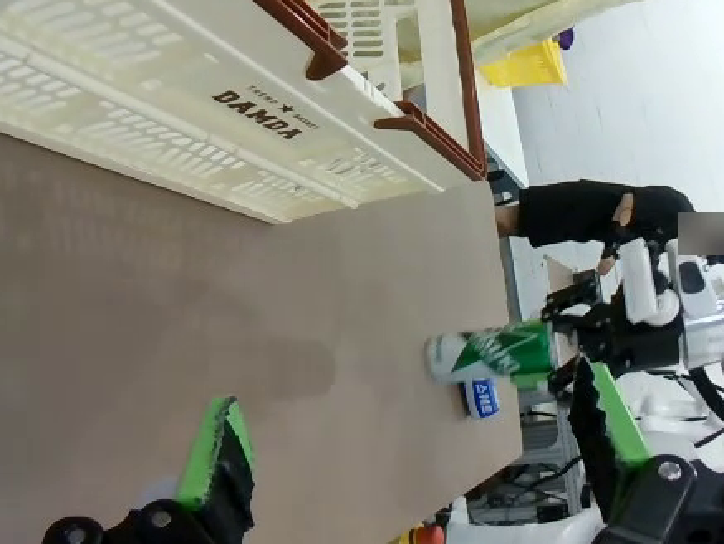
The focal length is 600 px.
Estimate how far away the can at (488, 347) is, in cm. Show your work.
Actual span ≈ 4.9 cm
Edges: (486, 331), (493, 377)
Apparent span = √((493 - 486)² + (377 - 331)²) = 47 px
Distance from the camera = focal length × actual span / apparent span = 600 × 4.9 / 47 = 62.6 cm
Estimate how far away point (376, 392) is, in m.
0.673
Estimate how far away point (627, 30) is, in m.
4.609
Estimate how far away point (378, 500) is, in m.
0.624
